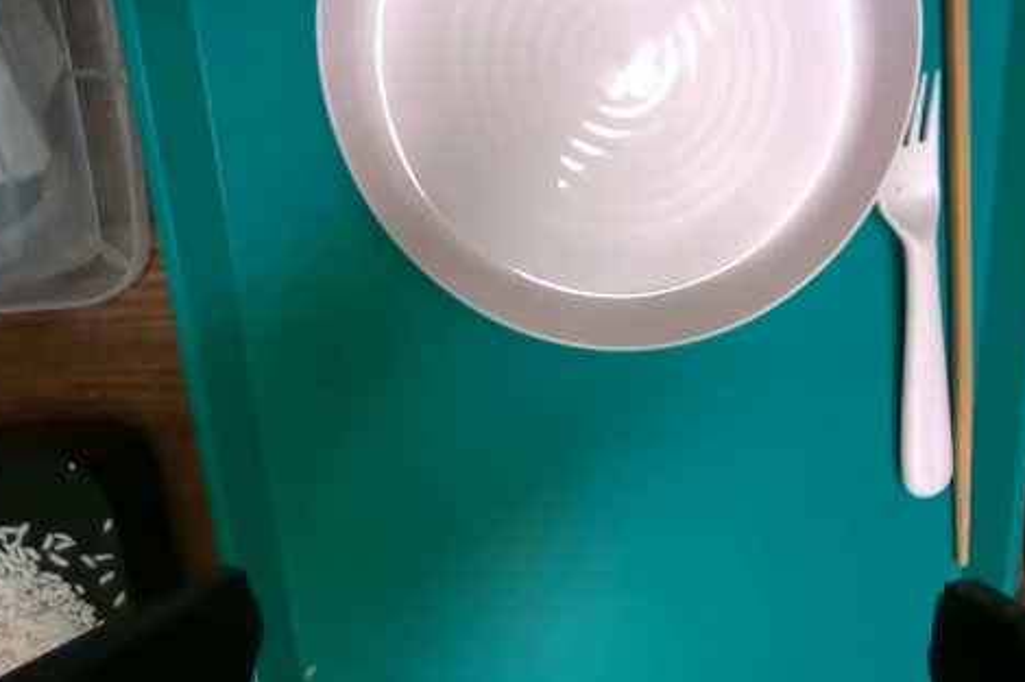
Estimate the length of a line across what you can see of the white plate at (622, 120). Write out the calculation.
True size ≈ 17.6 cm
Edge pixels: (345, 154), (893, 154)
Apparent size = 893 − 345 = 548 px
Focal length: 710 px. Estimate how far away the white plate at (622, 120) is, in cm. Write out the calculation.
Distance from the camera = focal length × true size / apparent size = 710 × 17.6 / 548 = 22.8 cm
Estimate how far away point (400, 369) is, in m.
0.25
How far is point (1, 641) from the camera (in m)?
0.26
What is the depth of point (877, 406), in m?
0.28
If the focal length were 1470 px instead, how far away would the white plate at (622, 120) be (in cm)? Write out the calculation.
Distance from the camera = focal length × true size / apparent size = 1470 × 17.6 / 548 = 47.2 cm
